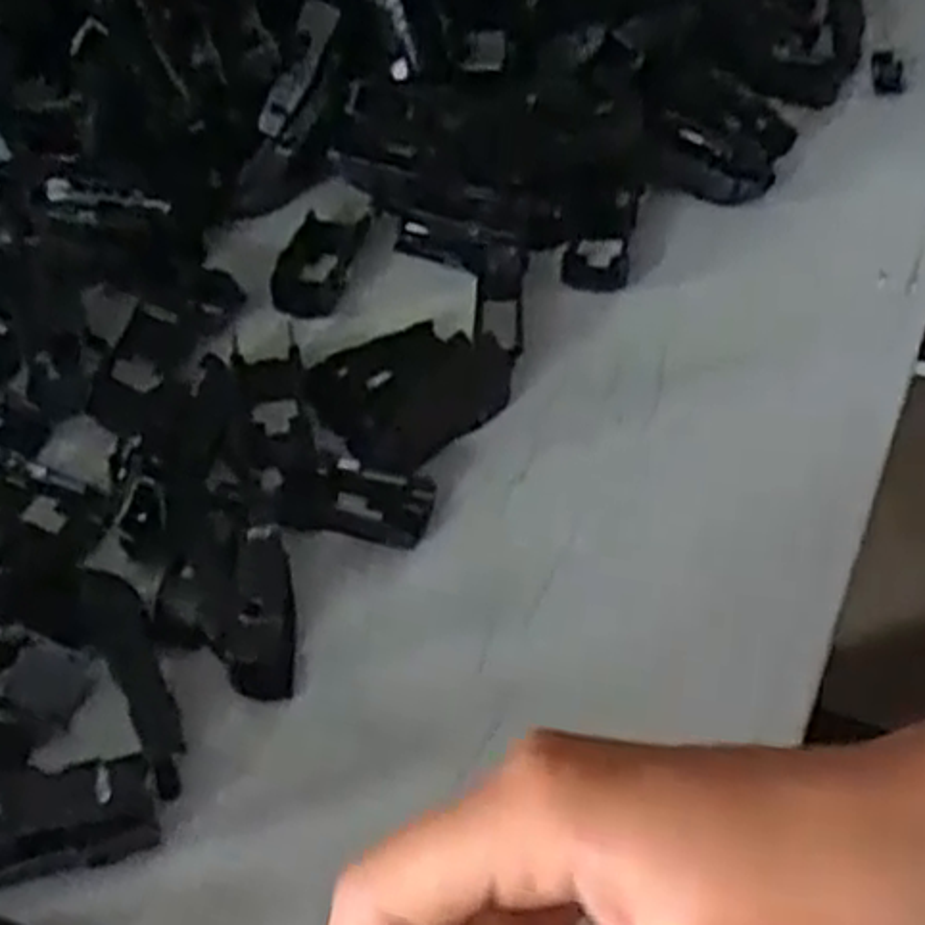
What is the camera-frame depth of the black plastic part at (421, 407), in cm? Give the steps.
Opposite edges: (337, 435), (497, 339)
Physical size across the view ≈ 6.3 cm
Size in the image = sqrt((497 - 337)^2 + (435 - 339)^2) = 187 px
Focal length ≈ 1300 px
Depth = focal length * physical size / size in the image = 1300 * 6.3 / 187 = 43.8 cm
